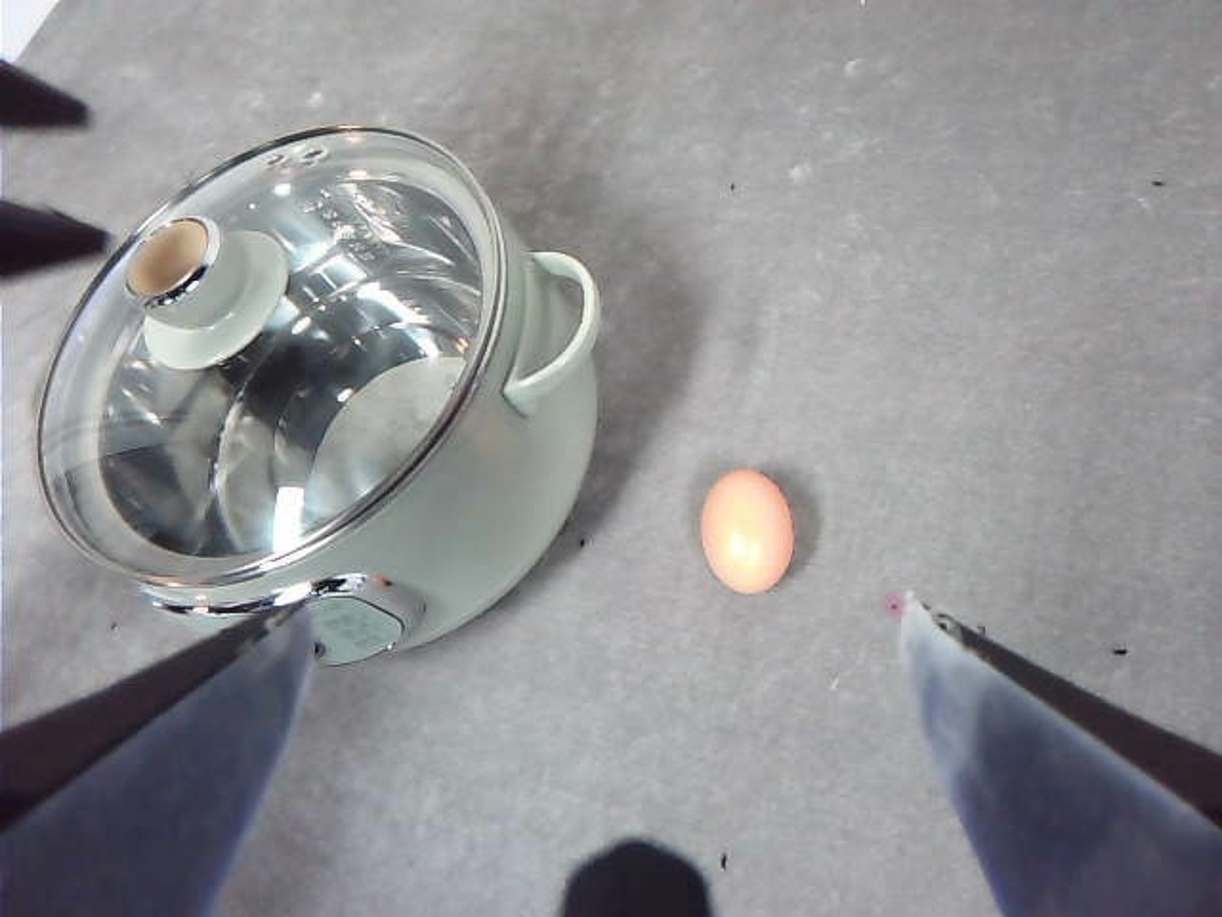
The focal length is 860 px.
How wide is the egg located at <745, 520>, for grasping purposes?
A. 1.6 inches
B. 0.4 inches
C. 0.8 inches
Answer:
A
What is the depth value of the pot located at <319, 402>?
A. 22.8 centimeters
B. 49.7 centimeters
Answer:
B
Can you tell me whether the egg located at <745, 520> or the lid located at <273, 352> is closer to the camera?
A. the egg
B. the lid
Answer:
A
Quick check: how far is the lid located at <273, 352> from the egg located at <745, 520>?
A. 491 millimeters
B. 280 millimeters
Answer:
B
